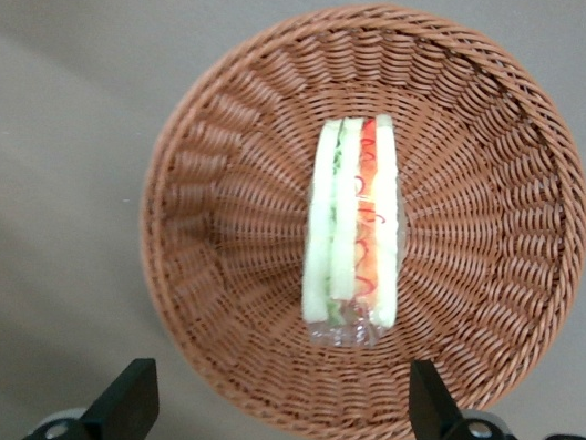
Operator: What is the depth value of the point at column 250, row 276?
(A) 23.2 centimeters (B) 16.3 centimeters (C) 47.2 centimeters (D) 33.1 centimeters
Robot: (D)
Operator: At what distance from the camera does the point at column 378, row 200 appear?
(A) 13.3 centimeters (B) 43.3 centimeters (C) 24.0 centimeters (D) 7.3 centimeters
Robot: (C)
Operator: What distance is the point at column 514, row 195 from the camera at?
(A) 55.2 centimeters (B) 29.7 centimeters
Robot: (B)
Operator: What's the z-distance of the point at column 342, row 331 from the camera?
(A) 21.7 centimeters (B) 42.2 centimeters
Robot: (A)
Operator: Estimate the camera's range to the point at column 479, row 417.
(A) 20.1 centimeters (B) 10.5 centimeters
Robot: (B)
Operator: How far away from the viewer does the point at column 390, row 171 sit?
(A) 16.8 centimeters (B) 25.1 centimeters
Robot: (B)
